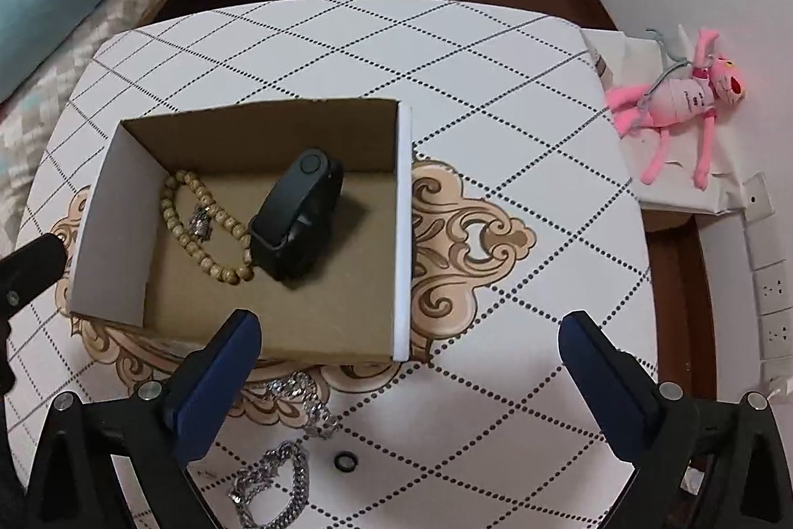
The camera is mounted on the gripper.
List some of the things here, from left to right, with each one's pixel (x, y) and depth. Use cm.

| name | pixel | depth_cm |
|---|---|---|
| cardboard box | [128, 271] | 17.5 |
| wooden bead bracelet | [207, 210] | 21.1 |
| black smart wristband | [292, 227] | 16.9 |
| black ring | [345, 461] | 16.6 |
| pink panther plush toy | [664, 105] | 55.2 |

